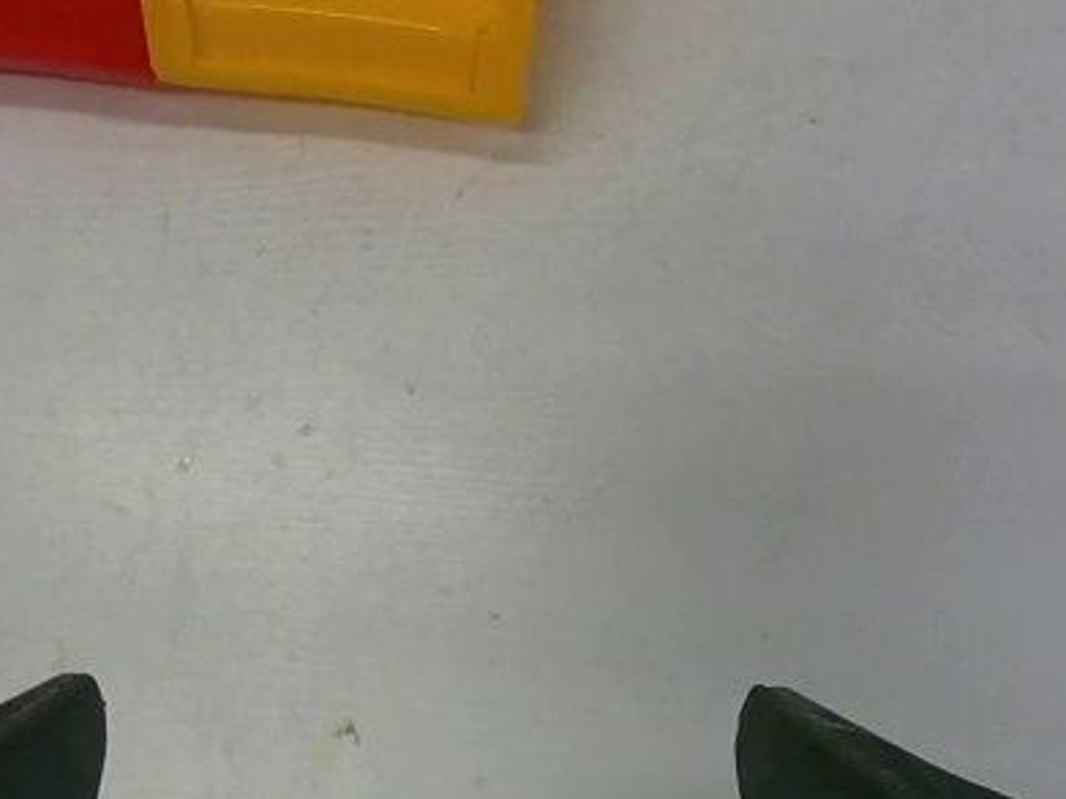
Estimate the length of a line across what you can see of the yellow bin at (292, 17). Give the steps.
Physical size ≈ 11.9 cm
Opposite edges: (145, 17), (533, 17)
Size in the image = 533 - 145 = 388 px
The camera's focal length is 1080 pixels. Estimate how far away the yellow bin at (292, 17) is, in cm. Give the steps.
Distance from the camera = focal length × physical size / size in the image = 1080 × 11.9 / 388 = 33.1 cm
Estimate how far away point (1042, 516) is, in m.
0.338
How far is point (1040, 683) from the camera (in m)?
0.335
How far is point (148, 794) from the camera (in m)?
0.358
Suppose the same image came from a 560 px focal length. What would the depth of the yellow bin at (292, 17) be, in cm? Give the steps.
Distance from the camera = focal length × physical size / size in the image = 560 × 11.9 / 388 = 17.2 cm
